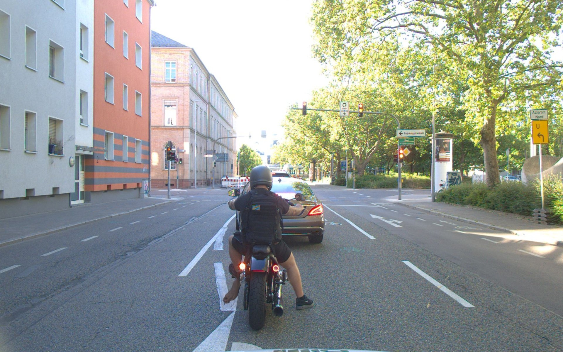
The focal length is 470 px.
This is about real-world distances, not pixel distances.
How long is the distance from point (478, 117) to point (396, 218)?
8164 mm

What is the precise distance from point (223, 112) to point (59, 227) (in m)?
63.4

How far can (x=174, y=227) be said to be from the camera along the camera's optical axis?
14.4 m

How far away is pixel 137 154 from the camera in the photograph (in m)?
29.4

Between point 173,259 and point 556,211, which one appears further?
point 556,211

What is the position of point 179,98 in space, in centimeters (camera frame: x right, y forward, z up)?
(-1087, 4816, 726)

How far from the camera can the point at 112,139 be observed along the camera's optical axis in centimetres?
2449

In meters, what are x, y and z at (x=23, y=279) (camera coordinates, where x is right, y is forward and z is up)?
(-3.98, 7.18, -1.54)

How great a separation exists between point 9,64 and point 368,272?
13.3m

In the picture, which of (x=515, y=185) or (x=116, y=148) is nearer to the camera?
(x=515, y=185)

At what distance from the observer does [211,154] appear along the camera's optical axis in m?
63.2

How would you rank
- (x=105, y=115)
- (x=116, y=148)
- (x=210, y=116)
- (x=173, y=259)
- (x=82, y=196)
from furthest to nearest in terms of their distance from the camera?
(x=210, y=116), (x=116, y=148), (x=105, y=115), (x=82, y=196), (x=173, y=259)

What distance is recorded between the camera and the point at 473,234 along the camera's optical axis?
509 inches

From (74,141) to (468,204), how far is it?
1772 cm

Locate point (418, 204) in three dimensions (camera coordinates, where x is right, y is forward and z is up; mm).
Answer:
(6921, 24748, -1559)

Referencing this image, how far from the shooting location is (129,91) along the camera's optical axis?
27.0m

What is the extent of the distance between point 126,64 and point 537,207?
70.1 feet

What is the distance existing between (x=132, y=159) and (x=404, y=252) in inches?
847

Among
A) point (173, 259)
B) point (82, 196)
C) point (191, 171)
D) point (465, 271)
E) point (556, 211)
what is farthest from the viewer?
point (191, 171)

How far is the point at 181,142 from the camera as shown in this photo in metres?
48.2

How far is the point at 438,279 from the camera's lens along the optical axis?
23.1ft

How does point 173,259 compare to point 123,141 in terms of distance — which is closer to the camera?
point 173,259

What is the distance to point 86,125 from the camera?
69.7ft
